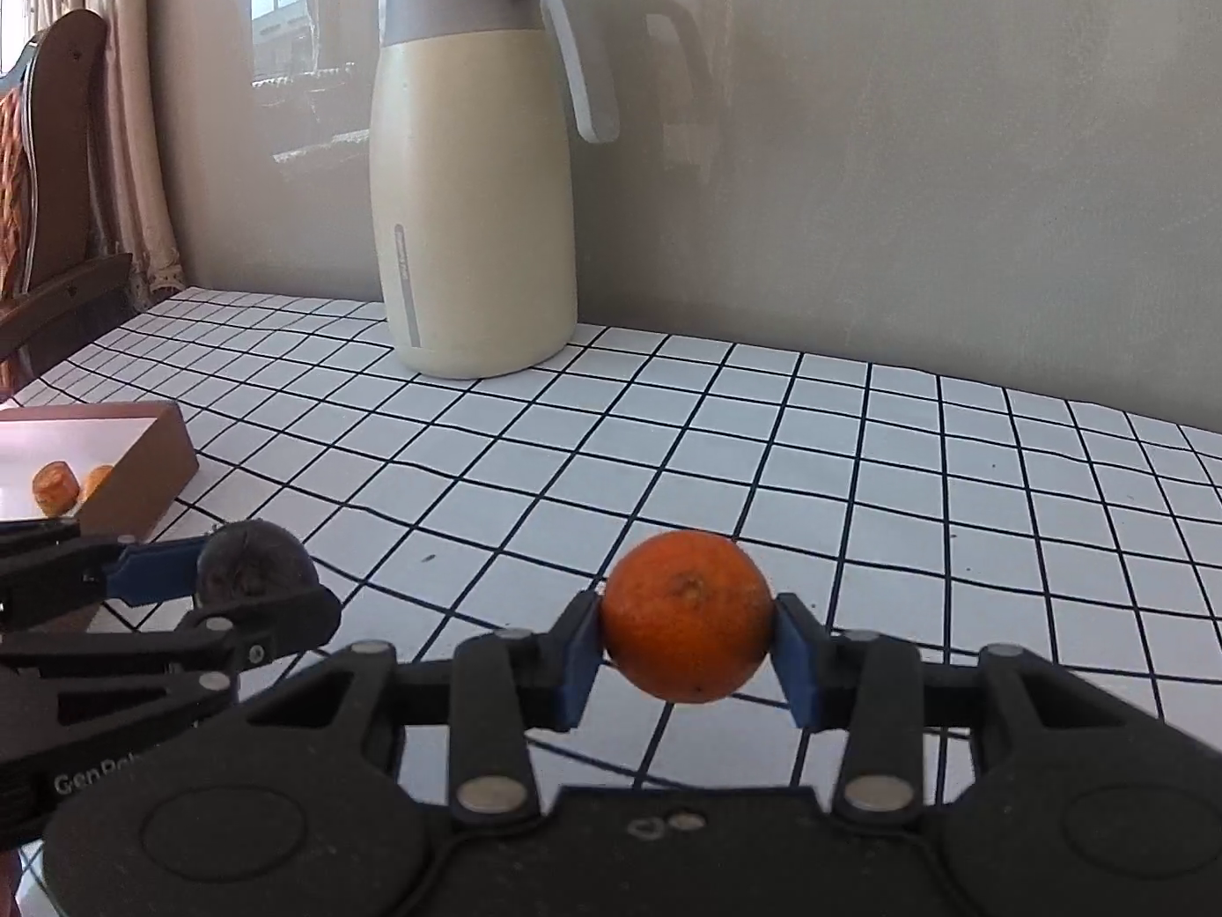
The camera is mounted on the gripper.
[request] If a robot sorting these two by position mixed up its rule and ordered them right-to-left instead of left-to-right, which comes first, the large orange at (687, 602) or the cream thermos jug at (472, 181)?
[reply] The large orange
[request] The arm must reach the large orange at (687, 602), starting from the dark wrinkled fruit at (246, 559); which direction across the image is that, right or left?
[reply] Right
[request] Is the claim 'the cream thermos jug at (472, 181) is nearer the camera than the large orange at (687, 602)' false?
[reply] Yes
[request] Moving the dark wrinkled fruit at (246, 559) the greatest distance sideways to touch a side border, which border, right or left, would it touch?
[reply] Right
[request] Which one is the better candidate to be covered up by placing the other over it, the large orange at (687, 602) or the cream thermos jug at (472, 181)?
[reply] The large orange
